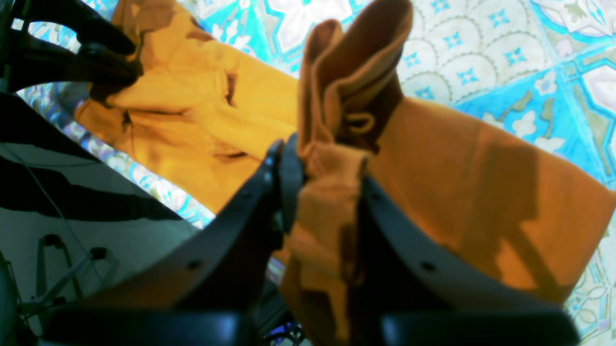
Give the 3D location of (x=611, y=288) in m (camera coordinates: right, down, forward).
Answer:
(0.171, 0.065, 0.145)

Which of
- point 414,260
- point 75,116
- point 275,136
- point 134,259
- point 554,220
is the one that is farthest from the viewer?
point 134,259

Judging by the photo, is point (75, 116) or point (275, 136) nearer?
point (275, 136)

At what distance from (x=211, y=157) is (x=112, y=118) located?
0.13 metres

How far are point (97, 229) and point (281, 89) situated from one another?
5.160 feet

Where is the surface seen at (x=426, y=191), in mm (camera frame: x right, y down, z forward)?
(69, 11, 155)

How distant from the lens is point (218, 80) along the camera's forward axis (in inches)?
8.50

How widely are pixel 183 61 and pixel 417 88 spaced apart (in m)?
0.20

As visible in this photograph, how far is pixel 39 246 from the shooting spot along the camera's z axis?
1.53m

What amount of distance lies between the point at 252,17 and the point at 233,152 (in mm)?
131

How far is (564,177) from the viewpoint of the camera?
13.5 centimetres

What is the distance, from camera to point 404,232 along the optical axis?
0.07 m

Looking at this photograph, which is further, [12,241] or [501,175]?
[12,241]

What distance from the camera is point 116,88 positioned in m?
0.25

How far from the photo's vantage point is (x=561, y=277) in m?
0.14

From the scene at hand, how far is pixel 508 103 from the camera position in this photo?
0.556ft

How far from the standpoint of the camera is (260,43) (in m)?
0.24

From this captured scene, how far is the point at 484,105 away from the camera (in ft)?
0.57

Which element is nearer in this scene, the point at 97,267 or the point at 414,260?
the point at 414,260

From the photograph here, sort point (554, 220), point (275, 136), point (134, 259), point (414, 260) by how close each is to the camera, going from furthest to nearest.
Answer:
point (134, 259)
point (275, 136)
point (554, 220)
point (414, 260)

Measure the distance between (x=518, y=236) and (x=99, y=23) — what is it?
345 millimetres

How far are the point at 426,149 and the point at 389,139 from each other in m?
0.02

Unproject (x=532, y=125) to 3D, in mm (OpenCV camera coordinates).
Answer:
(141, -30, 164)
